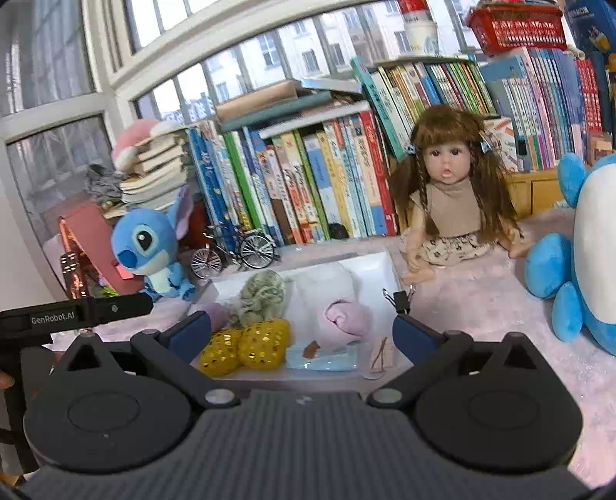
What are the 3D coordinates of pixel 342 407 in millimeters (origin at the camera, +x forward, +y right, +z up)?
(53, 8, -34)

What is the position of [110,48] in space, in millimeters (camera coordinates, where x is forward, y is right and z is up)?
(611, -643, 651)

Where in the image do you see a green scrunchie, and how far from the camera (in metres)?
(264, 298), 0.364 metres

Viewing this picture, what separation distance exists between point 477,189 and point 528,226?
14.2cm

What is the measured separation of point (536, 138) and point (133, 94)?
105.1 centimetres

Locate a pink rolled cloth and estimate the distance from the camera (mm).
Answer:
[345, 319], 273 mm

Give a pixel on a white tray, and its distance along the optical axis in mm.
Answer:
(381, 269), 410 mm

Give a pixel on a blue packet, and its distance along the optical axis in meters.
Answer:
[323,360], 0.276 meters

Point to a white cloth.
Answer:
(327,281)

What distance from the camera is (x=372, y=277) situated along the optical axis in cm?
40.4

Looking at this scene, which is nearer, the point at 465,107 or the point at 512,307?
the point at 512,307

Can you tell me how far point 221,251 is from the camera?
0.563m

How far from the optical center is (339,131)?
1.561ft

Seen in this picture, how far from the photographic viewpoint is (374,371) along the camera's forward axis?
23.3 cm

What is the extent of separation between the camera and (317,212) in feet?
1.834

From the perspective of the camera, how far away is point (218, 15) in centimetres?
52.9

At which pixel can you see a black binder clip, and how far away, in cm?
[400, 298], 29.9 cm

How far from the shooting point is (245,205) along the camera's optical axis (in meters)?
0.565

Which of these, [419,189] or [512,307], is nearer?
[512,307]

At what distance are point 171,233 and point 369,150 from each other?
0.383m

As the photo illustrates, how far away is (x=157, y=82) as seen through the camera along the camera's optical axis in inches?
26.71

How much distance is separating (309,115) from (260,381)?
0.420 meters

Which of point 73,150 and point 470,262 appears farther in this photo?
point 73,150
